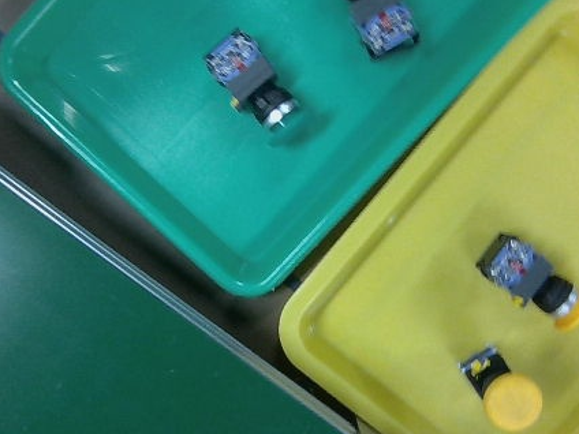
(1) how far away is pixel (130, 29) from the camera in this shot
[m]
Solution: about 0.458 metres
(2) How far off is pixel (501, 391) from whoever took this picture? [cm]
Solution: about 39.9 centimetres
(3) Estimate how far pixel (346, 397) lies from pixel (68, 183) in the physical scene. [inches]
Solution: about 10.1 inches
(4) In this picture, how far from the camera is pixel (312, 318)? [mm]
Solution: about 463 millimetres
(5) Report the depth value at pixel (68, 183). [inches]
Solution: about 18.6 inches
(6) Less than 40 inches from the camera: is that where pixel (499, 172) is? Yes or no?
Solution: yes
